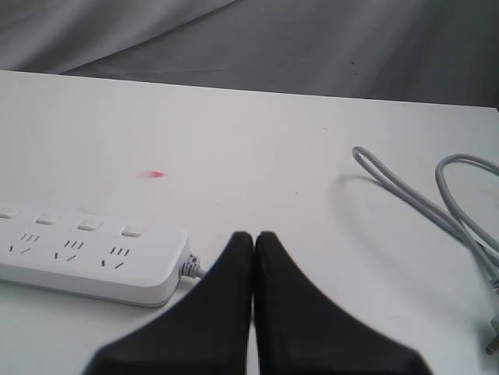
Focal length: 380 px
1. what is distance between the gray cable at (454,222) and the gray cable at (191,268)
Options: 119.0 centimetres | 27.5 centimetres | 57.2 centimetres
27.5 centimetres
